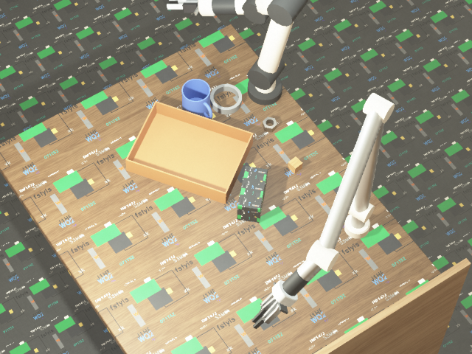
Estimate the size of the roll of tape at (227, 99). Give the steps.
Actual span ≈ 9.2 cm
Edges: (210, 99), (241, 99)
Apparent span = 241 - 210 = 31 px
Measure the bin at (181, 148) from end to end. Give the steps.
Actual span ≈ 32.2 cm
Edges: (138, 134), (240, 169)
Apparent span = √((240 - 138)² + (169 - 134)²) = 108 px
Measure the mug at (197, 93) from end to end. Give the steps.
Actual span ≈ 10.5 cm
Edges: (197, 79), (197, 114)
Apparent span = 114 - 79 = 35 px
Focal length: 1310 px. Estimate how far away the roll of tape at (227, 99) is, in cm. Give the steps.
Distance from the camera = focal length × actual span / apparent span = 1310 × 9.2 / 31 = 388.8 cm
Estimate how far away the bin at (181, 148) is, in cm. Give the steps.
Distance from the camera = focal length × actual span / apparent span = 1310 × 32.2 / 108 = 390.6 cm
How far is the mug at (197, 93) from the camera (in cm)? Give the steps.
Distance from the camera = focal length × actual span / apparent span = 1310 × 10.5 / 35 = 393.0 cm
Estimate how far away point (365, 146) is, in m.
3.151
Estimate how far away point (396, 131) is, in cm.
471.6
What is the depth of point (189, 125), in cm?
389.3
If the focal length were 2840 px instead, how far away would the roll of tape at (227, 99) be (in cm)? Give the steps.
Distance from the camera = focal length × actual span / apparent span = 2840 × 9.2 / 31 = 842.8 cm
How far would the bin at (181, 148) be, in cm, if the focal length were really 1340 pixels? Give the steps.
Distance from the camera = focal length × actual span / apparent span = 1340 × 32.2 / 108 = 399.5 cm
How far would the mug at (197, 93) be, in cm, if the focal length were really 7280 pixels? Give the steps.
Distance from the camera = focal length × actual span / apparent span = 7280 × 10.5 / 35 = 2184.0 cm
